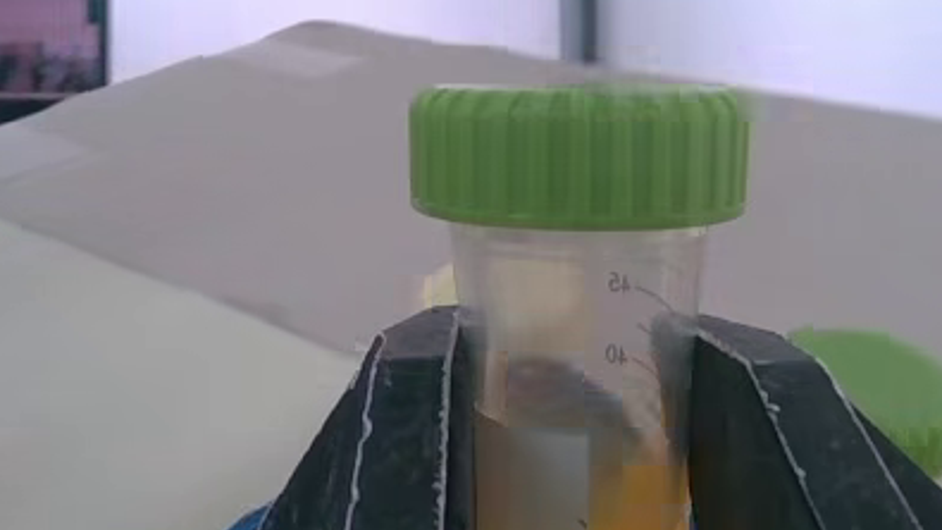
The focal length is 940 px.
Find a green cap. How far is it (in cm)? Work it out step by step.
Pixel: (599, 158)
Opposite edges: (411, 157), (747, 157)
Size in the image = 747 − 411 = 336 px
Physical size ≈ 3.1 cm
Distance from the camera = focal length × physical size / size in the image = 940 × 3.1 / 336 = 8.7 cm
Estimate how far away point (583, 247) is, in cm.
8.4
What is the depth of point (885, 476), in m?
0.066
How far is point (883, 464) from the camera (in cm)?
6.7
